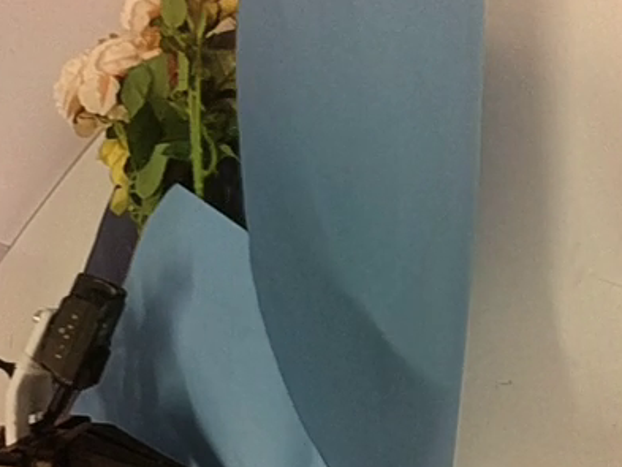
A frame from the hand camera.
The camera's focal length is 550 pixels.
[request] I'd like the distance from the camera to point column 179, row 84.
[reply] 35.4 cm
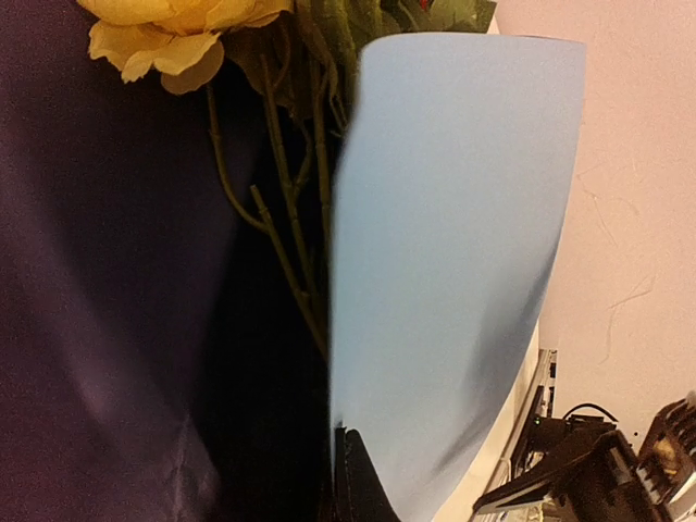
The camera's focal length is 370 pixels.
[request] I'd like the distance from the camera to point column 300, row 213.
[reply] 14.3 cm
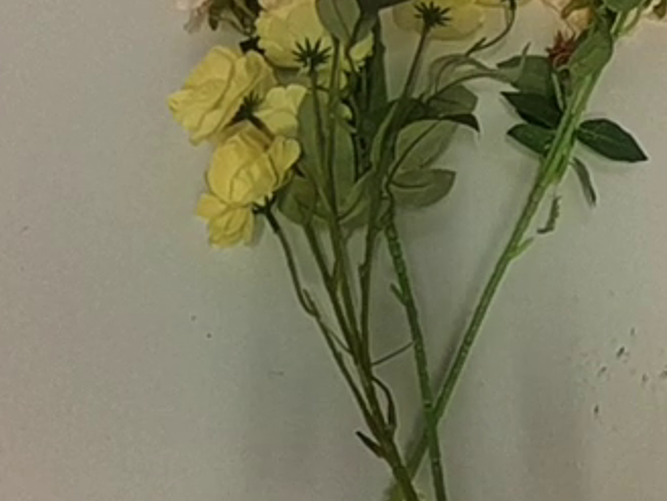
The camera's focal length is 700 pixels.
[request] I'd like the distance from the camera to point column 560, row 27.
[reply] 42.3 cm
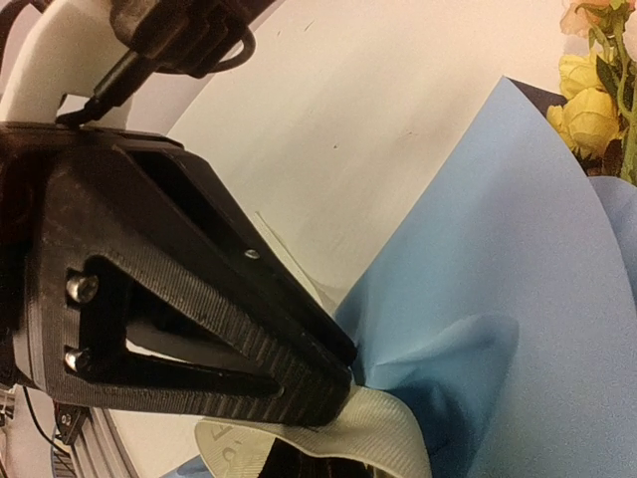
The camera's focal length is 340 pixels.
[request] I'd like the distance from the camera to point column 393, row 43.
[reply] 29.5 cm
